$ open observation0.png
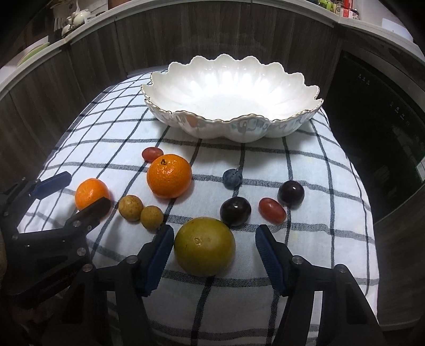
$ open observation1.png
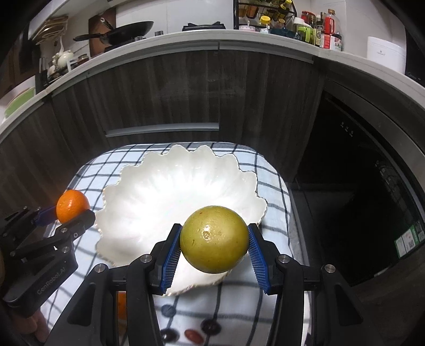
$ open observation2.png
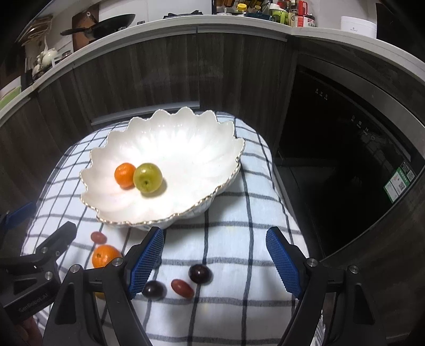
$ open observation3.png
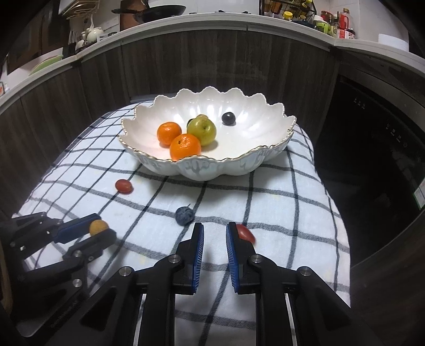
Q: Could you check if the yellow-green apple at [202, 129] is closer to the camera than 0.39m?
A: yes
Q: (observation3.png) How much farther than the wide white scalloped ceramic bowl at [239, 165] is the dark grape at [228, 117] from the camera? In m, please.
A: Depth difference is 0.144m.
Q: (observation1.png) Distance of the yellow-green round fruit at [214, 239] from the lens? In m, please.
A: Its depth is about 0.088m.
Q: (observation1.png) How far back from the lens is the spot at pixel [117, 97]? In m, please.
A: It's about 0.551m away.
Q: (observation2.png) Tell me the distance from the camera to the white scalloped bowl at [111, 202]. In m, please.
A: 0.232m or so.
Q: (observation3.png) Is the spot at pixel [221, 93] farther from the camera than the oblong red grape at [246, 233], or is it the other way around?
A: The spot at pixel [221, 93].
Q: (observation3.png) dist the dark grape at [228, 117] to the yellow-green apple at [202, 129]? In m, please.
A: 0.104m or so.
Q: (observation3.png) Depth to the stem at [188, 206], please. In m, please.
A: Close to 0.194m.
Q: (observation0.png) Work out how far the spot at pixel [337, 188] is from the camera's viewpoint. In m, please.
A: About 0.166m.
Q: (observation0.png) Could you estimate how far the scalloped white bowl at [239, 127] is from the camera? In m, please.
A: Maybe 0.149m.
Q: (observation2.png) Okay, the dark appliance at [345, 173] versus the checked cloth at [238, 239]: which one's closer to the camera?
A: The checked cloth, by the look of it.
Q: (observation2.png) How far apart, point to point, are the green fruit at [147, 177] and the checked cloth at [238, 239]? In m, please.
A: Around 0.159m, point to point.
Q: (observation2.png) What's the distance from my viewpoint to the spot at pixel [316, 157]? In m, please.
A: The spot at pixel [316, 157] sits about 0.498m away.
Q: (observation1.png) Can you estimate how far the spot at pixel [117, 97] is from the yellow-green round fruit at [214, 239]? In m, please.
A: Around 0.745m.
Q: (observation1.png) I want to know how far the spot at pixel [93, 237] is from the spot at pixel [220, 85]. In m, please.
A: I get 0.608m.
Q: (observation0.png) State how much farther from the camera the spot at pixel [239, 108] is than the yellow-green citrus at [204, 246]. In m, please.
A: 0.160m behind.
